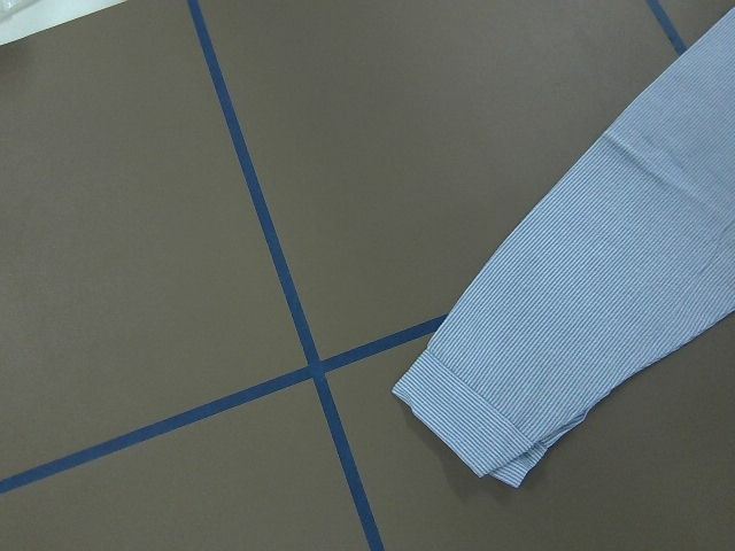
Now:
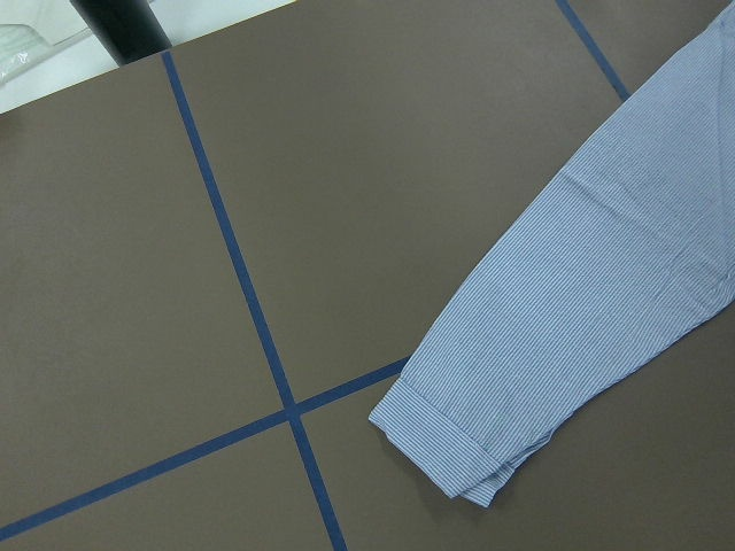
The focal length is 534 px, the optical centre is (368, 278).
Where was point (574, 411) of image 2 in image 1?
[612, 389]
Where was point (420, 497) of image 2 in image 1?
[447, 475]
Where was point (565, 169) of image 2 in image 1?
[609, 132]
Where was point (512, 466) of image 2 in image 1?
[545, 445]
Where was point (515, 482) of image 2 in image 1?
[547, 461]
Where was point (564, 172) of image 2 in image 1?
[608, 136]
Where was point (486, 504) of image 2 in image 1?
[516, 484]
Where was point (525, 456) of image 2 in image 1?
[558, 435]
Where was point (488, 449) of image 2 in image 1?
[521, 427]
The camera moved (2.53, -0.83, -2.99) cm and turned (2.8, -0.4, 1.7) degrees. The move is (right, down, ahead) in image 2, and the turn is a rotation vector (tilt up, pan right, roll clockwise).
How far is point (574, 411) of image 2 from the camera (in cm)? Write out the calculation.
Match in image 1: (612, 389)
Lens distortion: small
Without the rotation = (612, 389) rotated by (-2.8, 0.4, -1.7) degrees = (623, 409)
Parallax in x = 623 - 574 = 49 px
Pixels from centre = 623 - 368 = 255 px
Depth = (focal length * move right - pixels from centre * move ahead) / parallax = (534 * 2.53 - 255 * (-2.99)) / 49 = (1351.02 - (-762.45)) / 49 = 2113.47 / 49 = 43.1 cm
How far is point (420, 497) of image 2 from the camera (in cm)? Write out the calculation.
Match in image 1: (447, 475)
Lens distortion: small
Without the rotation = (447, 475) rotated by (-2.8, 0.4, -1.7) degrees = (459, 503)
Parallax in x = 459 - 420 = 39 px
Pixels from centre = 459 - 368 = 91 px
Depth = (focal length * move right - pixels from centre * move ahead) / parallax = (534 * 2.53 - 91 * (-2.99)) / 39 = (1351.02 - (-272.09)) / 39 = 1623.11 / 39 = 41.6 cm
